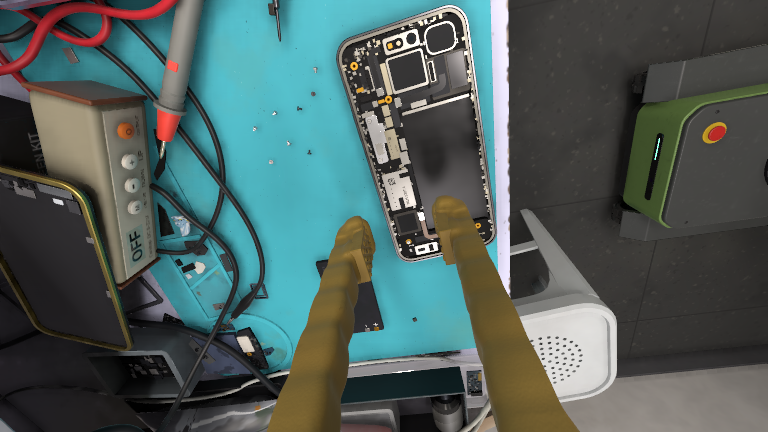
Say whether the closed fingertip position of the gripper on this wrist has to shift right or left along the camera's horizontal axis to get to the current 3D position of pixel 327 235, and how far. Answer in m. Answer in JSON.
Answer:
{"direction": "left", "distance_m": 0.052}

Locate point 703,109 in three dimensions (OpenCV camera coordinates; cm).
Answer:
(71.1, -23.7, 66.6)

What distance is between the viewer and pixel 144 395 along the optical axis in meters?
0.27

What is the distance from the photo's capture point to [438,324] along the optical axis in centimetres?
25.4

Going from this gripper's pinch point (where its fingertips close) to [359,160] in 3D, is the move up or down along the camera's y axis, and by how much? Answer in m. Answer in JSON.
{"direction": "up", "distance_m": 0.043}

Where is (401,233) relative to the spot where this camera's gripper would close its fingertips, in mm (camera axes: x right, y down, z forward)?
(1, 5, 36)

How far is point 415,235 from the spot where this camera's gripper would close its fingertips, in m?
0.04

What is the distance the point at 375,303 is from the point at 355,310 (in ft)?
0.06

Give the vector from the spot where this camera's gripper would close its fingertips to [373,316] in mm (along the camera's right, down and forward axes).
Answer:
(-20, 76, 73)

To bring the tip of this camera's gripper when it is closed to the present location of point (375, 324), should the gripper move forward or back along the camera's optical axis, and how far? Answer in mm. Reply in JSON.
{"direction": "forward", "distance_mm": 77}

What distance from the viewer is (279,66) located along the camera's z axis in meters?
0.17

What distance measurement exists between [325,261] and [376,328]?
3.01 inches

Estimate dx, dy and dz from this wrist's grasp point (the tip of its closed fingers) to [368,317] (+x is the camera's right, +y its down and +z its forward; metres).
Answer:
(-0.024, 0.077, 0.074)

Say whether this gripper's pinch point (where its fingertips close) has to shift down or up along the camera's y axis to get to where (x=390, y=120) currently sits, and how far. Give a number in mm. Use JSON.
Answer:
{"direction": "up", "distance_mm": 63}

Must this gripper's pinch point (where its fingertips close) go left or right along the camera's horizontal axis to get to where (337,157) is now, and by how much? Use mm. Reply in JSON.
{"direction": "left", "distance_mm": 41}

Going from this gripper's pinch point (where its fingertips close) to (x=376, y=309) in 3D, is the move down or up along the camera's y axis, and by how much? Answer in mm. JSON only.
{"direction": "down", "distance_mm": 69}

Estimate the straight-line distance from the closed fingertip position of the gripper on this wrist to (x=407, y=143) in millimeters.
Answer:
54

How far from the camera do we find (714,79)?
71.5cm

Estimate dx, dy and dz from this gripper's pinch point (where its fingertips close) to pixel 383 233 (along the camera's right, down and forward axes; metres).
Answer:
(-0.011, 0.006, 0.043)

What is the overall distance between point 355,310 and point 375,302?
0.061 ft
